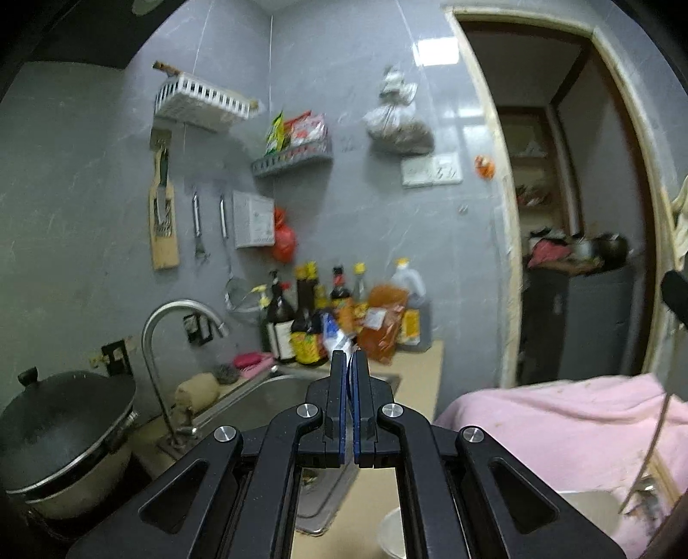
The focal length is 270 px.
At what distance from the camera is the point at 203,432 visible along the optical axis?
39.3cm

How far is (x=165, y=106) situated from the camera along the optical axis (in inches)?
15.31

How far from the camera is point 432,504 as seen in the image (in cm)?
4.0

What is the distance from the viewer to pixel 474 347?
0.720m

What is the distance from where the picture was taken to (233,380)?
598 mm

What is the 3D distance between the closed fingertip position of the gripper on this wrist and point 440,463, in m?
0.082

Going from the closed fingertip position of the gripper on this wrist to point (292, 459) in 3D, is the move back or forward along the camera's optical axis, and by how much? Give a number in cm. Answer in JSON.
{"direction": "back", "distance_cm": 7.6}

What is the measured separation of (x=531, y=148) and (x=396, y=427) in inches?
89.85

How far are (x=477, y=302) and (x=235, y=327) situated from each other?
2.290 feet

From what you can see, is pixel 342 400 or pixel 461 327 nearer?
pixel 342 400

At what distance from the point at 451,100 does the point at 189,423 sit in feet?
3.379

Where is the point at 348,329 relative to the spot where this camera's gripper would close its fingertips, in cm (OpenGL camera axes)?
(0.7, -8.3, -65.3)

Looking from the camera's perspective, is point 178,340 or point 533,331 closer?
point 178,340

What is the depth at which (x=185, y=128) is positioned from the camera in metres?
0.503

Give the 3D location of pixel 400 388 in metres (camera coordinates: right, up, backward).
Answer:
(0.117, -0.208, -0.522)

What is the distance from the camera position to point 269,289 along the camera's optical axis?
2.681 feet

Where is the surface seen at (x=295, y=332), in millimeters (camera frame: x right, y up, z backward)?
(-131, -110, -671)

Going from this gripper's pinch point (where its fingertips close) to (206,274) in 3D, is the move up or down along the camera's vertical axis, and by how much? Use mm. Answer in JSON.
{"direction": "up", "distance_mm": 74}

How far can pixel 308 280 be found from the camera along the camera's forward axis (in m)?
0.669

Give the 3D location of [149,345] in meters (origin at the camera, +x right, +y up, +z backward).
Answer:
(-0.312, -0.089, -0.329)

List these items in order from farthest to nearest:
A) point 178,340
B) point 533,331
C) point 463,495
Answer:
point 533,331 → point 178,340 → point 463,495

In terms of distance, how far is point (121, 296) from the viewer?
1.277 feet

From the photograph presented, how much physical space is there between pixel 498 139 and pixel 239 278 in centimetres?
86.9

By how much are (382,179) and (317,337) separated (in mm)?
489

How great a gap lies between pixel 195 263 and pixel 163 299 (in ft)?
0.425

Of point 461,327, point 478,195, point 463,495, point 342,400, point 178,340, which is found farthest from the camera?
point 461,327

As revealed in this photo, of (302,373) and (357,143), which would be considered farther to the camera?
(357,143)
